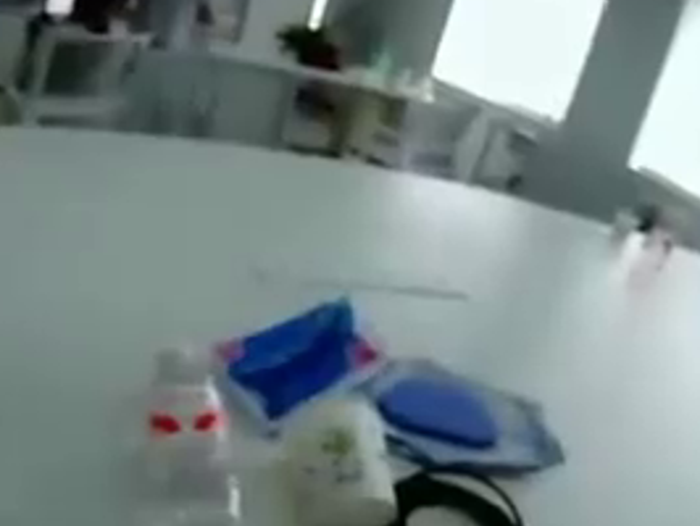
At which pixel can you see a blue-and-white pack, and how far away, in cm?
[293, 353], 44.9 cm

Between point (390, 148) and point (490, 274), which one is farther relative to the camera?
point (390, 148)

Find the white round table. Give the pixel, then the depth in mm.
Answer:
[82, 259], 575 mm

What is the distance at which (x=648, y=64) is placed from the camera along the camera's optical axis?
2.702m

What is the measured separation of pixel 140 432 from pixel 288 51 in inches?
143.98

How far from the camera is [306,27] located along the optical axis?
3.615 m

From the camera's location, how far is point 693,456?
1.807ft

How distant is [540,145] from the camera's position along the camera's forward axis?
3449mm

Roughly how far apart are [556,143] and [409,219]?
2.684 m

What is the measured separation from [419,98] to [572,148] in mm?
972

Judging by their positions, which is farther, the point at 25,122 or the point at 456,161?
the point at 456,161

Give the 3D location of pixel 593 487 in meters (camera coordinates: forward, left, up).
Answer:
(0.455, -0.231, -0.200)

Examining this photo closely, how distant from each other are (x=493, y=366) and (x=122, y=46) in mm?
1833

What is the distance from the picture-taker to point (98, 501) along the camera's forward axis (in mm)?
305

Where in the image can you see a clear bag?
[461,416]

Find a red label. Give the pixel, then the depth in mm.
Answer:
(169,424), 321 mm

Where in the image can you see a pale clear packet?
(335, 469)

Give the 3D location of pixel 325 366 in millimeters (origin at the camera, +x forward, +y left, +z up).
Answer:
(458, 20, -86)

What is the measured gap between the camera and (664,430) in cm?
58.8

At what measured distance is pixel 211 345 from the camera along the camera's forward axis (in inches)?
19.55

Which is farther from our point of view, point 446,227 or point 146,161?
point 446,227

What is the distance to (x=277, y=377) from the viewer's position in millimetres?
436
